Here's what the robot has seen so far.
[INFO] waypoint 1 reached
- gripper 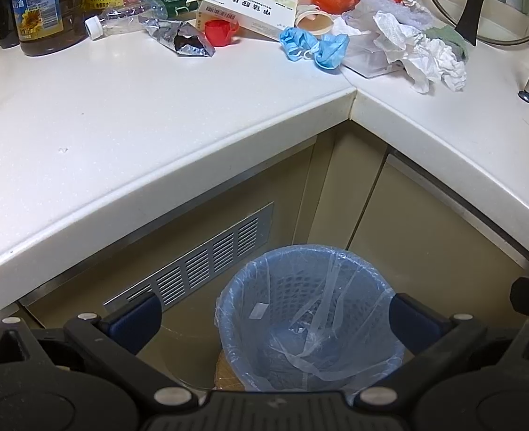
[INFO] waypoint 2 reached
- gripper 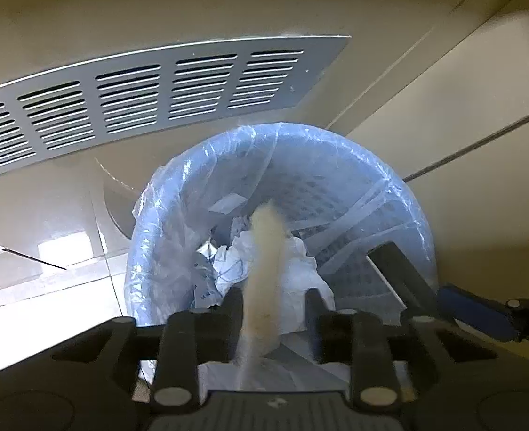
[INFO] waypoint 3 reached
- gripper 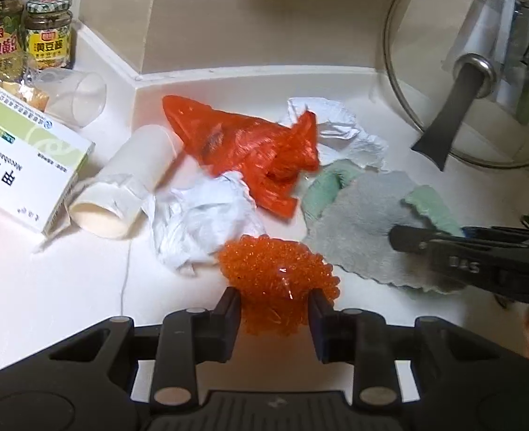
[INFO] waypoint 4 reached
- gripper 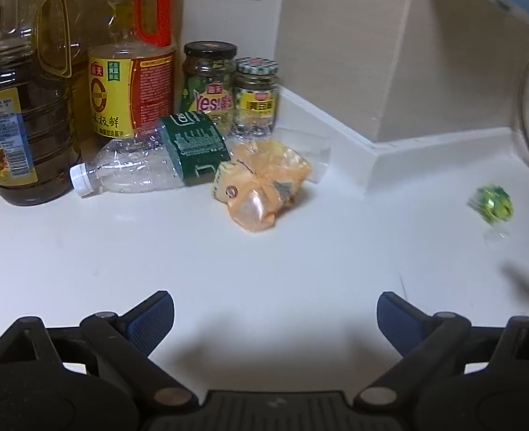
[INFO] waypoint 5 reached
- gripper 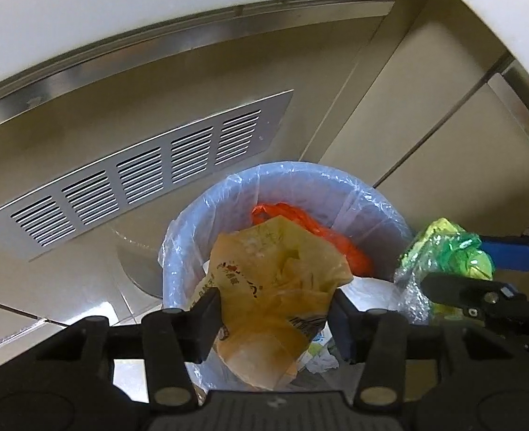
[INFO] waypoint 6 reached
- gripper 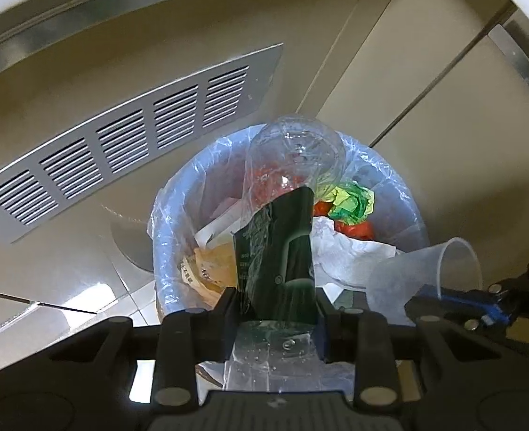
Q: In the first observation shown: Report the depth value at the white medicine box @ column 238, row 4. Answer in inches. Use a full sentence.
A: The white medicine box @ column 238, row 4 appears at a camera distance of 14.7 in.
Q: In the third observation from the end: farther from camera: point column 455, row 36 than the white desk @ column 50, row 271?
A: yes
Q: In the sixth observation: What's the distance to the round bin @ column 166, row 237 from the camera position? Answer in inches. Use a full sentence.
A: The depth of the round bin @ column 166, row 237 is 10.3 in.
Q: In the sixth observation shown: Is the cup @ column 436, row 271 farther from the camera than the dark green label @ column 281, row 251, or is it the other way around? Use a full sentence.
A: Comparing the dark green label @ column 281, row 251 and the cup @ column 436, row 271, the more distant object is the cup.
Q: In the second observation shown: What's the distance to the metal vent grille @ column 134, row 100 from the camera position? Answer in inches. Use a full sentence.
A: The camera sees the metal vent grille @ column 134, row 100 at a depth of 6.5 in.
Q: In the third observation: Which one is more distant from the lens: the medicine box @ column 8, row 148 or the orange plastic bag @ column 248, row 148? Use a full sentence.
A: Of the medicine box @ column 8, row 148 and the orange plastic bag @ column 248, row 148, the one with the larger depth is the orange plastic bag.
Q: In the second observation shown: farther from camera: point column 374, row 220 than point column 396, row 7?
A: yes
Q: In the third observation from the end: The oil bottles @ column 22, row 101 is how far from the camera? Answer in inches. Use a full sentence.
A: The oil bottles @ column 22, row 101 appears at a camera distance of 9.7 in.
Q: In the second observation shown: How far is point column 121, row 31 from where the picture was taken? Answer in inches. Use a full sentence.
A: Point column 121, row 31 is at a depth of 4.4 in.
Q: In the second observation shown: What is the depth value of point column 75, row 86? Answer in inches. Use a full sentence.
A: The depth of point column 75, row 86 is 5.2 in.
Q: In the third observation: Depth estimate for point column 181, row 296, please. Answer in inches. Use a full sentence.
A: Looking through the camera, point column 181, row 296 is about 8.2 in away.
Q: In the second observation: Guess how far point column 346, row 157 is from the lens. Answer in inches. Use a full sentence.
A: The z-distance from the camera to point column 346, row 157 is 11.0 in.
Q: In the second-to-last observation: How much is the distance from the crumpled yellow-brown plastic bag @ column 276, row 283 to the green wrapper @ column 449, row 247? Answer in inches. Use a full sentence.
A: The distance separating the crumpled yellow-brown plastic bag @ column 276, row 283 and the green wrapper @ column 449, row 247 is roughly 3.9 in.
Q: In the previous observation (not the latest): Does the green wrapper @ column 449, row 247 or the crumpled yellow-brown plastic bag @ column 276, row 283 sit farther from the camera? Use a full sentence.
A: As for the green wrapper @ column 449, row 247 and the crumpled yellow-brown plastic bag @ column 276, row 283, the farther away is the green wrapper.
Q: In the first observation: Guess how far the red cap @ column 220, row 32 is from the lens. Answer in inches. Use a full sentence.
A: The camera is separated from the red cap @ column 220, row 32 by 15.0 in.
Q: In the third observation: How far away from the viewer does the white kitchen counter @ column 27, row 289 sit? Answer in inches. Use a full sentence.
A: Relative to the camera, the white kitchen counter @ column 27, row 289 sits at a depth of 6.9 in.
